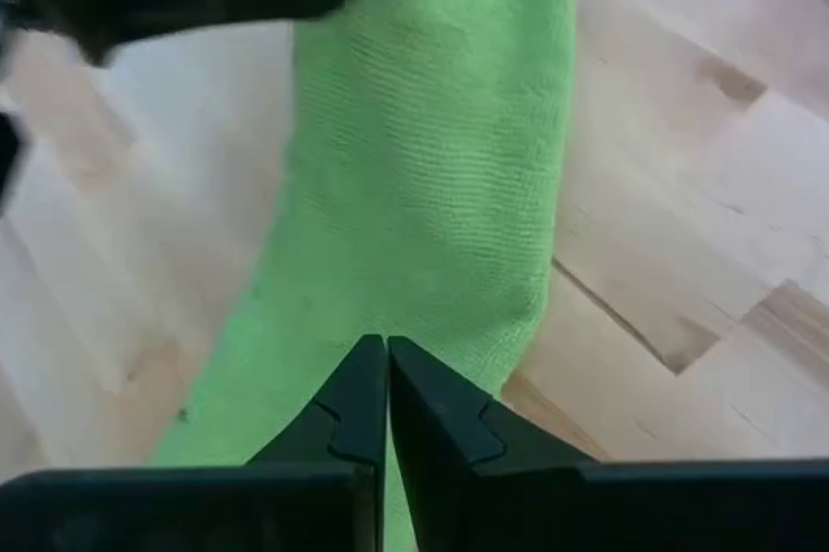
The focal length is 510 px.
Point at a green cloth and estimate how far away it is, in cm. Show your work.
Pixel: (408, 249)
Endpoints: (281, 201), (547, 288)
Apparent size = √((547 - 281)² + (288 - 201)²) = 280 px
True size ≈ 10.7 cm
Depth = focal length · true size / apparent size = 510 · 10.7 / 280 = 19.5 cm
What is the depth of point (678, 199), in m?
0.17
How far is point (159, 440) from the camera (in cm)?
22.1
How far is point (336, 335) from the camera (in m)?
0.20
